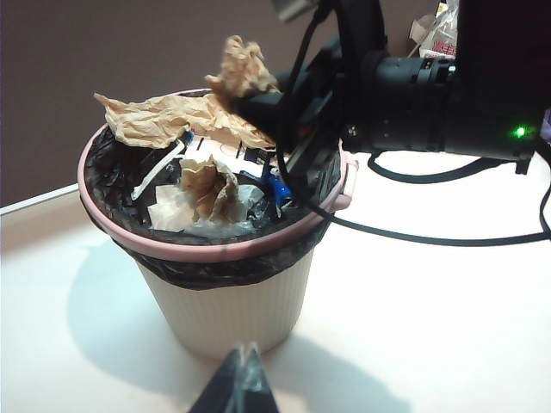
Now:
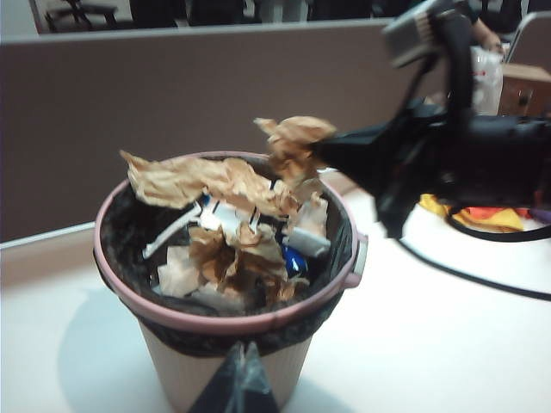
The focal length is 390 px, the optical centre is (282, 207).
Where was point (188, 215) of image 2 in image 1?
[173, 153]
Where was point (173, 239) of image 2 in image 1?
[160, 178]
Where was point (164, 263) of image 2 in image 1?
[154, 203]
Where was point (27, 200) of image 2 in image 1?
[14, 163]
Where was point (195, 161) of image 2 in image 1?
[173, 99]
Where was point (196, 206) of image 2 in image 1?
[180, 143]
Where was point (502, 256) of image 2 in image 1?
[498, 178]
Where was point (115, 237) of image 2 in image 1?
[100, 179]
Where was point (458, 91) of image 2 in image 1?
moved
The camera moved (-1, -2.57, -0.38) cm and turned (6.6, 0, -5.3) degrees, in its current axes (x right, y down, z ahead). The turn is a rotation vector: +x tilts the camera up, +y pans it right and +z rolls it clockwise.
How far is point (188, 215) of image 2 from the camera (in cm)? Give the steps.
Match in image 1: (173, 153)
Lens distortion: small
With the camera's turn undone = (173, 153) rotated by (-6.6, 0, 5.3) degrees = (177, 189)
Parallax in y = 189 - 215 = -26 px
Pixels from centre = 189 - 207 = -18 px
Depth = (focal length × move down - pixels from centre × move ahead) / parallax = (390 × (-2.57) - (-18) × (-0.38)) / (-26) = (-1002.3 - 6.84) / (-26) = -1009.14 / (-26) = 38.8 cm
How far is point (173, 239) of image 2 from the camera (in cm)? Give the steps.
Match in image 1: (160, 178)
Lens distortion: small
With the camera's turn undone = (160, 178) rotated by (-6.6, 0, 5.3) degrees = (162, 212)
Parallax in y = 212 - 239 = -27 px
Pixels from centre = 212 - 207 = 5 px
Depth = (focal length × move down - pixels from centre × move ahead) / parallax = (390 × (-2.57) - 5 × (-0.38)) / (-27) = (-1002.3 - (-1.9)) / (-27) = -1000.4 / (-27) = 37.1 cm
